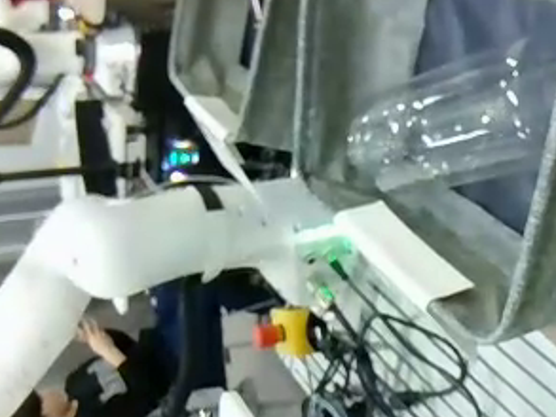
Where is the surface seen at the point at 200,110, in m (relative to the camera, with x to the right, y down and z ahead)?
(-0.085, -0.105, 0.743)

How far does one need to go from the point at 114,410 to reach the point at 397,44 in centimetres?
209.8

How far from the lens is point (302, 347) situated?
3.426ft

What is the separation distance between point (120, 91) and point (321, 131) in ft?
4.476

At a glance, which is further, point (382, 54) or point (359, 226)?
point (382, 54)

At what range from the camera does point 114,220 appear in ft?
2.755

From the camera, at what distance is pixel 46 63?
1.807 metres

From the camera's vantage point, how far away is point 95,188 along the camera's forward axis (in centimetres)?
191.1

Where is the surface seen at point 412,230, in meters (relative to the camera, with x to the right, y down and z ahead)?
(0.101, 0.016, 0.513)

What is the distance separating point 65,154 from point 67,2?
0.486 metres

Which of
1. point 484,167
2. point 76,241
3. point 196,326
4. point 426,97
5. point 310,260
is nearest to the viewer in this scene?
point 484,167

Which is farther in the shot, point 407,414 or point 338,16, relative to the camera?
point 407,414

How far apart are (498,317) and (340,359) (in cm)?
58.1

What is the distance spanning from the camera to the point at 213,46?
34.33 inches

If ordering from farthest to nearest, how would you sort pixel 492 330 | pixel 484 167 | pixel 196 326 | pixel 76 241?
pixel 196 326, pixel 76 241, pixel 484 167, pixel 492 330

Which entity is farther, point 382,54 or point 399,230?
point 382,54

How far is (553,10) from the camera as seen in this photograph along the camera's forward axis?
415mm

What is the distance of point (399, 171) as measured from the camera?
574mm

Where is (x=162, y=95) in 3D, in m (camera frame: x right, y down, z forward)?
(-0.338, -0.326, 1.977)

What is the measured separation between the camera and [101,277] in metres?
0.832

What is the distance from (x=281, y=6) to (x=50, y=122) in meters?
1.861

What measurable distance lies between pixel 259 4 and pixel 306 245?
323 mm

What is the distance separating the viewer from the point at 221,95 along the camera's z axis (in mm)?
814
